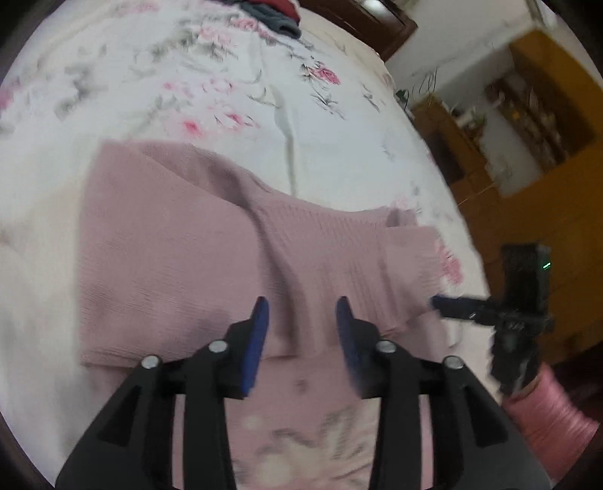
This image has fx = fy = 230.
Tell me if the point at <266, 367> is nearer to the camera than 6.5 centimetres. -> Nope.
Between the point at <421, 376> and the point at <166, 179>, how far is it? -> ~20.6 centimetres.
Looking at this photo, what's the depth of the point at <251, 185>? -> ~20.5 centimetres.
